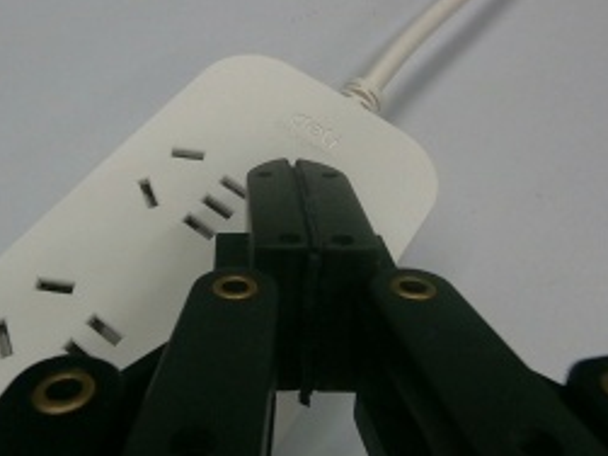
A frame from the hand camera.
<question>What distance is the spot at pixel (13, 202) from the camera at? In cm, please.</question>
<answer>14.2 centimeters or so.</answer>
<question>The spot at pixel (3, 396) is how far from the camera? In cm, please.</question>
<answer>The spot at pixel (3, 396) sits about 5.7 centimeters away.</answer>
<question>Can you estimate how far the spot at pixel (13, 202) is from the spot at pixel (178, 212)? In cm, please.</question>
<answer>It's about 6.2 centimeters.</answer>
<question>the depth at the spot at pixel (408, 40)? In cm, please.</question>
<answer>The depth is 16.9 centimeters.</answer>
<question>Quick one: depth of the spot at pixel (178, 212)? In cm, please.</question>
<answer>About 11.3 centimeters from the camera.</answer>
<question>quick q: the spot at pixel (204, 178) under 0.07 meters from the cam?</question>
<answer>no</answer>
